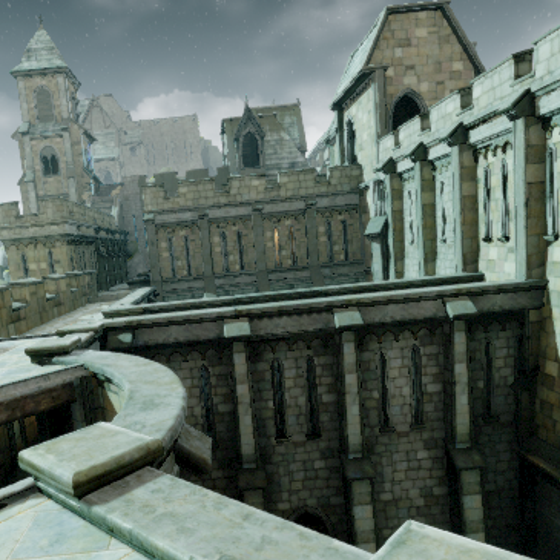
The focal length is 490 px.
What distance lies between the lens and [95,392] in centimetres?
889

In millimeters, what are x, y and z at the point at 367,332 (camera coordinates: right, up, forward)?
(2509, -1616, 15206)

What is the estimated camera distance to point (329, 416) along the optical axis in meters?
15.2

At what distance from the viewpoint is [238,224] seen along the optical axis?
98.2ft

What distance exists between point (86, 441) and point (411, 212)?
73.1 ft

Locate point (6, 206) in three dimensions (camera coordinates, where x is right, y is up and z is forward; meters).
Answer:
(-15.74, 4.23, 26.55)

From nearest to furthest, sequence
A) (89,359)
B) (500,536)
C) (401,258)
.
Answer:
(89,359), (500,536), (401,258)

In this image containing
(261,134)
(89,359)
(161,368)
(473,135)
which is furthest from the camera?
(261,134)

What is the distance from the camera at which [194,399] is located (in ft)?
47.7

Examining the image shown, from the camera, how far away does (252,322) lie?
14.5 m

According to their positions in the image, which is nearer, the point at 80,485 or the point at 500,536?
the point at 80,485

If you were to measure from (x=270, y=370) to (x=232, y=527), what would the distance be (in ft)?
38.5

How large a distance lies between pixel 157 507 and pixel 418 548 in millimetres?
1875

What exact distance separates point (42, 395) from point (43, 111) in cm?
4915

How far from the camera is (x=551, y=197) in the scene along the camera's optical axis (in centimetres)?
1537

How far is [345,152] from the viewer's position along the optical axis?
3334 cm

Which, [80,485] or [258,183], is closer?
[80,485]

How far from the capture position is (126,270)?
4431 cm

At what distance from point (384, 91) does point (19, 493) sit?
89.7ft

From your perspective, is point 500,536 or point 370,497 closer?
point 370,497

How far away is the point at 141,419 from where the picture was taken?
549cm

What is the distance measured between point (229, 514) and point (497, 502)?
15425 mm

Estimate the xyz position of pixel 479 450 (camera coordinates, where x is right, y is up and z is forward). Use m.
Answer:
(5.83, -5.15, 15.41)
